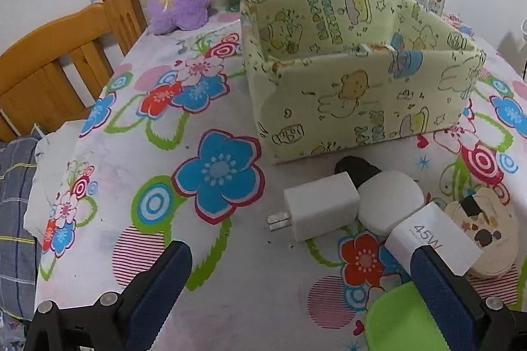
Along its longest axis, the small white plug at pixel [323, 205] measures 67 millimeters.
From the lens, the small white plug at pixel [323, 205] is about 163 millimeters away.
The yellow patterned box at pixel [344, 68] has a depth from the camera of 151 millimeters.
